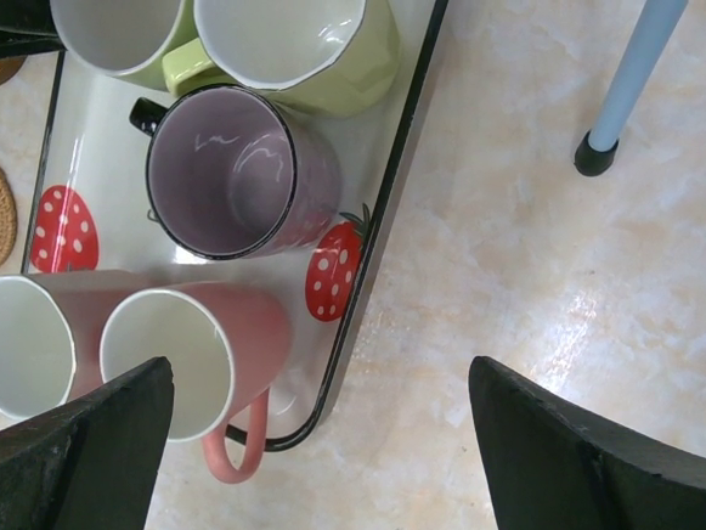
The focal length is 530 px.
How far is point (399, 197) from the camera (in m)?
0.331
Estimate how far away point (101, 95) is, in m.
0.387
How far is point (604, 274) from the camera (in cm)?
30.0
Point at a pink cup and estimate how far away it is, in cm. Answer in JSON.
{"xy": [214, 325], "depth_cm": 28.0}
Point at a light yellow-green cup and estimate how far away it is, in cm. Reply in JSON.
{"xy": [306, 51], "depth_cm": 32.5}
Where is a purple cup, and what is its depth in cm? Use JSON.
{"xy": [242, 173], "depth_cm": 34.8}
